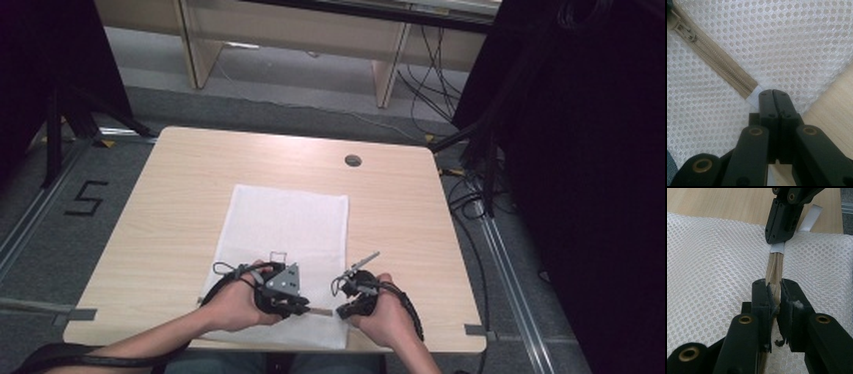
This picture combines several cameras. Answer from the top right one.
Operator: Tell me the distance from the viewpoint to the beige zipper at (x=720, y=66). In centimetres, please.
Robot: Approx. 11.3cm.
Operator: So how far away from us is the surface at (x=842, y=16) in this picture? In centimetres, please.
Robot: Approx. 10.1cm.
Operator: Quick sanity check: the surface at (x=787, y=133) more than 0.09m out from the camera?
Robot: No.
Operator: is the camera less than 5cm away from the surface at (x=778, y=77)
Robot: No.
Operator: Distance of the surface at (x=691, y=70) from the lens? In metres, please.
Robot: Approx. 0.116m.
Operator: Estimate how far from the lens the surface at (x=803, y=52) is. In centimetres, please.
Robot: Approx. 10.7cm.
